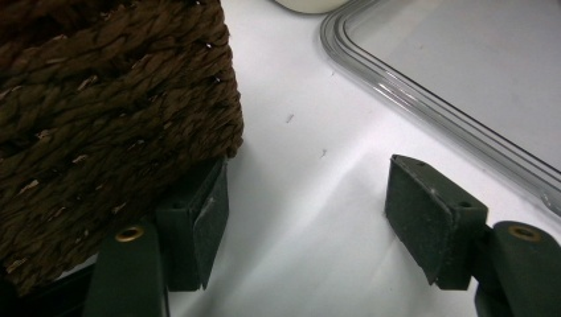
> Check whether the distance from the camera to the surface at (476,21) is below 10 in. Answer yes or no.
yes
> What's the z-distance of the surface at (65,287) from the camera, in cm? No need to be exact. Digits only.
7
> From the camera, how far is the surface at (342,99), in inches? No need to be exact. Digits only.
5
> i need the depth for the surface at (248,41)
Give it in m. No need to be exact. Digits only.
0.15
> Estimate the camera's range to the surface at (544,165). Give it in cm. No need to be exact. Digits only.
11
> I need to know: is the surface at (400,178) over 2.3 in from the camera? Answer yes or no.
yes
